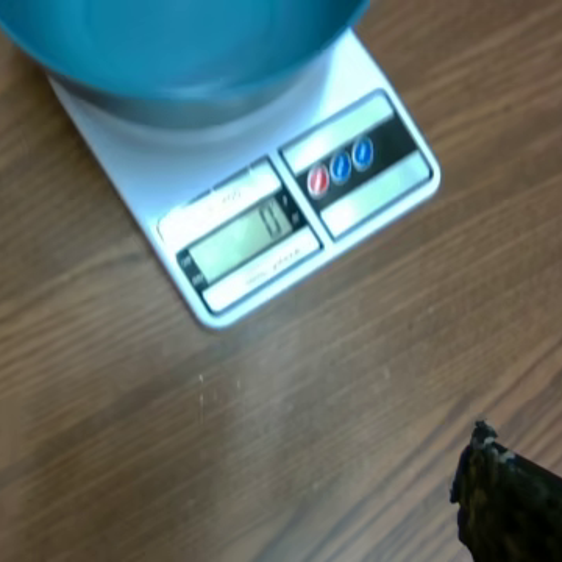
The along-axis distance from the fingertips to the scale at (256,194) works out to 18 cm.
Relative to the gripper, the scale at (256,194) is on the right.
